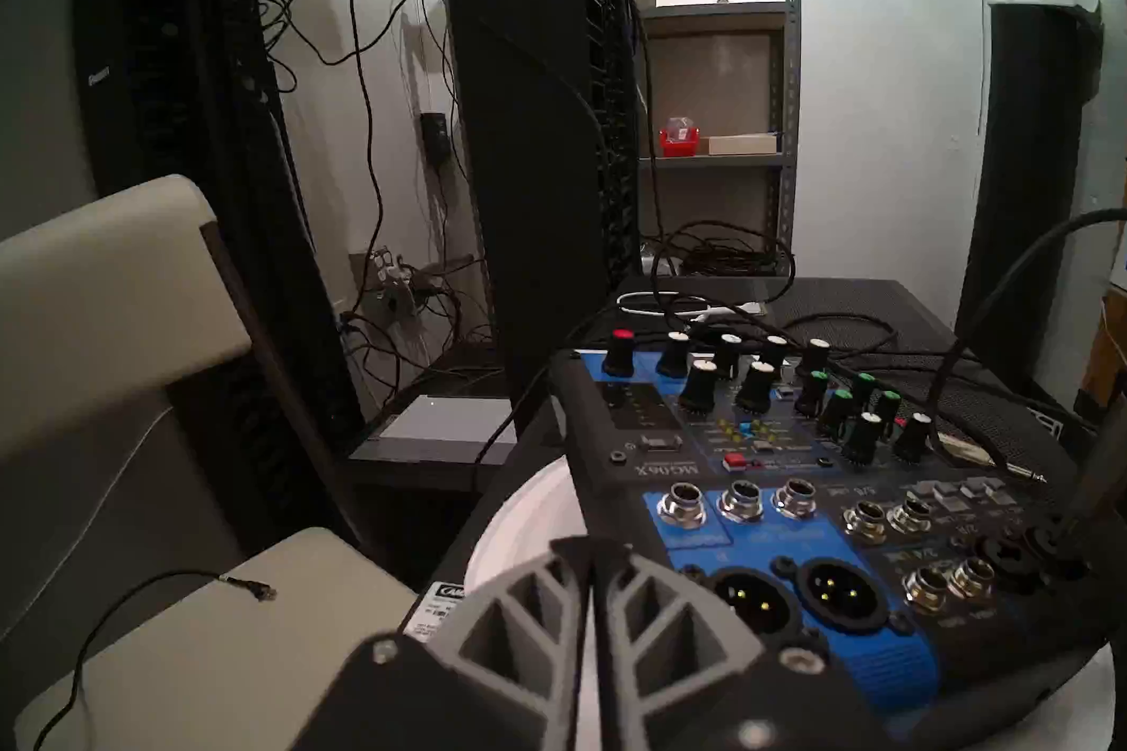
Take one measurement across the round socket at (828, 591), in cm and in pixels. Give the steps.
Real size ≈ 2.1 cm
Edges: (796, 578), (887, 615)
Size in the image = √((887 - 796)² + (615 - 578)²) = 98 px
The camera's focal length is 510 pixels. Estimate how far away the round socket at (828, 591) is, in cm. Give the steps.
Depth = focal length × real size / size in the image = 510 × 2.1 / 98 = 10.9 cm
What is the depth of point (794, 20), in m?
1.155
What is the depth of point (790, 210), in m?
1.553
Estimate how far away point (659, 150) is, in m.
1.449
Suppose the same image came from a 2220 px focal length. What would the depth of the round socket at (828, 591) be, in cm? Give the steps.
Depth = focal length × real size / size in the image = 2220 × 2.1 / 98 = 47.6 cm
